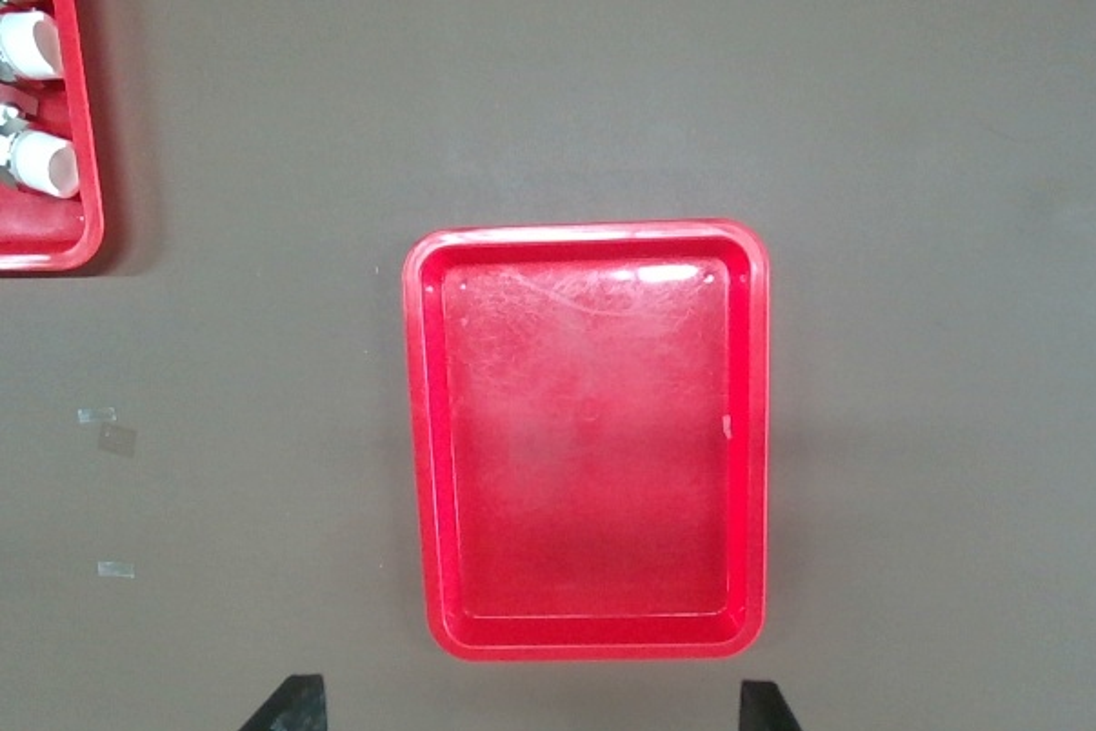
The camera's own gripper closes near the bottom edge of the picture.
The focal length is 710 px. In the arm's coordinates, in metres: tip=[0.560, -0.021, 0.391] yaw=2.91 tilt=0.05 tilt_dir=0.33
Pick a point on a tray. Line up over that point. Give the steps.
Tray: at (593, 439)
Where the gripper would land: (590, 441)
Error right in the image ≈ 0.002 m
Error up in the image ≈ 0.003 m
Image right, in the arm's axes = (cos(yaw), sin(yaw)) = (cos(2.91), sin(2.91)) = (-0.973, 0.230)
Image up, in the arm's axes = (-sin(yaw), cos(yaw)) = (-0.230, -0.973)
Move = error right × image right + error up × image up = 0.002 × (-0.973, 0.230) + 0.003 × (-0.230, -0.973) = (-0.003, -0.002) m
New position = tip + move = (0.560, -0.021) + (-0.003, -0.002) = (0.557, -0.023) m
Distance to move = √((-0.003)² + (-0.002)²) = 0.004 m
Lined up before moving (within 0.02 m)? 0.004 < 0.02, so yes
